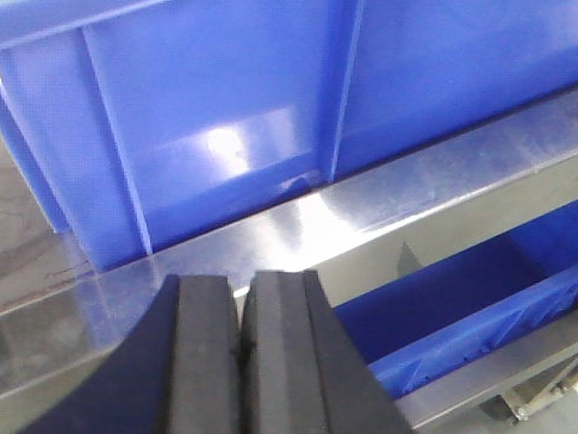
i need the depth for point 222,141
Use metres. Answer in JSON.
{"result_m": 0.251}
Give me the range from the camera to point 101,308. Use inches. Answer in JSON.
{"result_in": 10.2}
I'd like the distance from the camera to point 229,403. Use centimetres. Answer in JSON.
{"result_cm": 8.3}
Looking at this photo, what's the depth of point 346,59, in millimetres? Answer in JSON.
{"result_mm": 240}
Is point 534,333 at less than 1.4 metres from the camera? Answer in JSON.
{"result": true}
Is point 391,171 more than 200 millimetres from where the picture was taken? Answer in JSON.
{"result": true}
